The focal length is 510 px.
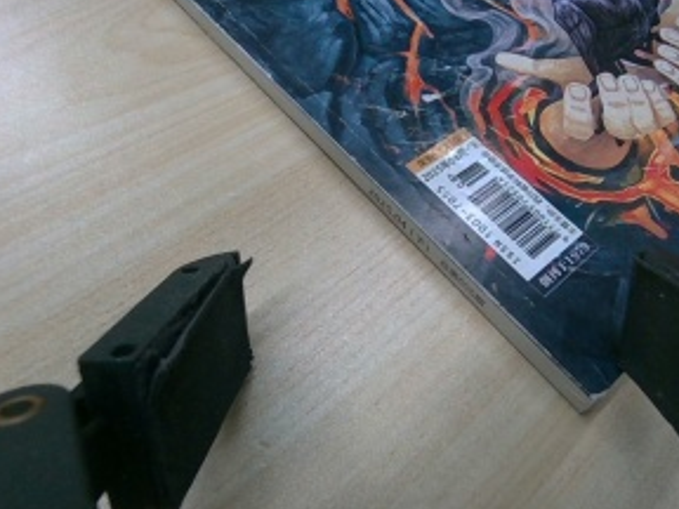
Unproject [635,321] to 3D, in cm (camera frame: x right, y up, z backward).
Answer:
(5.0, -1.1, -8.1)

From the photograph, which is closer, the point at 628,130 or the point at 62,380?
the point at 62,380

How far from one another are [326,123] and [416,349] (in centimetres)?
5.9

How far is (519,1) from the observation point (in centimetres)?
15.3

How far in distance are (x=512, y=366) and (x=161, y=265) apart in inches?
3.09

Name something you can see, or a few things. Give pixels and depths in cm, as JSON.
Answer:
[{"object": "magazine", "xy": [510, 199], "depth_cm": 11.5}]

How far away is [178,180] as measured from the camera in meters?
0.128

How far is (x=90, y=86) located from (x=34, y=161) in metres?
0.027

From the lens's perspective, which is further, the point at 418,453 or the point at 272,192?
the point at 272,192

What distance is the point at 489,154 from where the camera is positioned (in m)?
0.122

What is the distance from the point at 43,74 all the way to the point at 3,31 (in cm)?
2.2

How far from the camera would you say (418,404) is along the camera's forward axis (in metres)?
0.101

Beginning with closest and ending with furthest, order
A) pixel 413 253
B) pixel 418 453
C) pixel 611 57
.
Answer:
pixel 418 453 < pixel 413 253 < pixel 611 57

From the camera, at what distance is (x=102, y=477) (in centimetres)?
6.6

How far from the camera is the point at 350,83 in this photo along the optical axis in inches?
5.24

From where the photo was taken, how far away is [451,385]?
0.335 feet

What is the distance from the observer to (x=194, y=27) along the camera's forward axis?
6.14 inches

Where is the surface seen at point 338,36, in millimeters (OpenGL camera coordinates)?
(0, 61, -142)
